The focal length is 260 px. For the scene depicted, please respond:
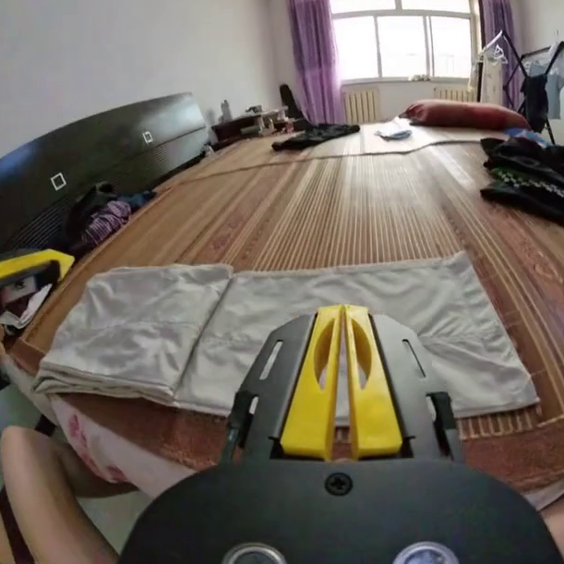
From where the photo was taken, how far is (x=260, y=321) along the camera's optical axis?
416 millimetres

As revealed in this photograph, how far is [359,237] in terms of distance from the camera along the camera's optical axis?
52.0 centimetres

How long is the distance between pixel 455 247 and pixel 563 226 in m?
0.288

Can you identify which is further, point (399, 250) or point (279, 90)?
point (279, 90)

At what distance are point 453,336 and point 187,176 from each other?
5.032ft

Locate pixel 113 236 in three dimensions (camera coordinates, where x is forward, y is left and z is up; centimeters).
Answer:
(98.3, 71.6, 17.9)

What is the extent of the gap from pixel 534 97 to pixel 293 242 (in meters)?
3.019

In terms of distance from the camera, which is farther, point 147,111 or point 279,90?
point 279,90

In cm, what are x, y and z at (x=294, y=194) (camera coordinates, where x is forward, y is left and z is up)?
(78.9, -3.1, 27.3)

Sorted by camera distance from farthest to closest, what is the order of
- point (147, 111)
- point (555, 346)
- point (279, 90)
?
point (279, 90) > point (147, 111) > point (555, 346)

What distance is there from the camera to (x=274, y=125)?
2525mm

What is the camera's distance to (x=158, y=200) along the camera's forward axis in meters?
1.176

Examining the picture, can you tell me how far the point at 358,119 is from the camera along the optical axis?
12.168 feet

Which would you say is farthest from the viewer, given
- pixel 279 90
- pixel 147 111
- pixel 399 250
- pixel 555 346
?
pixel 279 90

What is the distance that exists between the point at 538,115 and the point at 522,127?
1.432 m

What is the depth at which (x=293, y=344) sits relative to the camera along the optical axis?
9.2cm

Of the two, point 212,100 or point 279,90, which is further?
point 279,90

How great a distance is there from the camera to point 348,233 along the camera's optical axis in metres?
0.546

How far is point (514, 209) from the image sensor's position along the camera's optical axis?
414mm

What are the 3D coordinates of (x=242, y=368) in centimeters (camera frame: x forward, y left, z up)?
(35.6, 5.9, -12.0)

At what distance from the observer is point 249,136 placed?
221.0 centimetres

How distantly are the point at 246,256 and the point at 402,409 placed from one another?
54.1 centimetres

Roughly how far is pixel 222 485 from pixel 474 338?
338 millimetres
